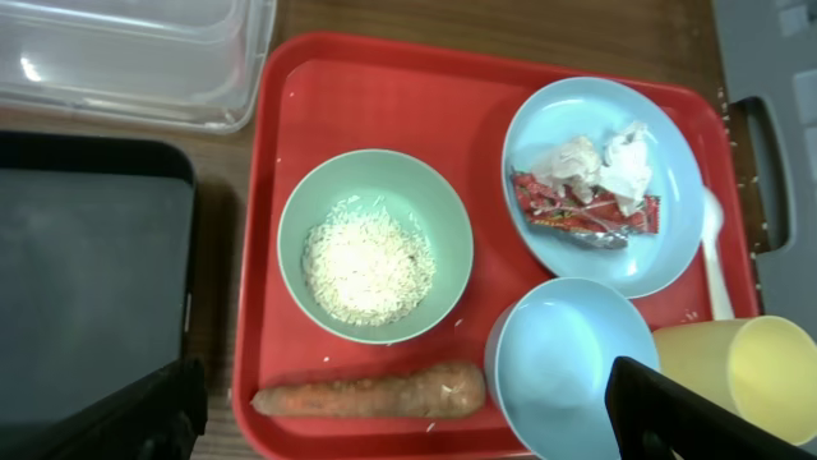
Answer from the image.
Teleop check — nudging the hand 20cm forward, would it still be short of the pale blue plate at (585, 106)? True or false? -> True
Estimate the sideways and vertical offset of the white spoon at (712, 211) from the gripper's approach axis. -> Right: 26.7cm, down: 7.1cm
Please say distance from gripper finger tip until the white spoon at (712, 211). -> 38.1cm
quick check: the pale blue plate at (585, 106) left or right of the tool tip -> Right
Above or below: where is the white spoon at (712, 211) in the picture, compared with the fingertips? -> Above
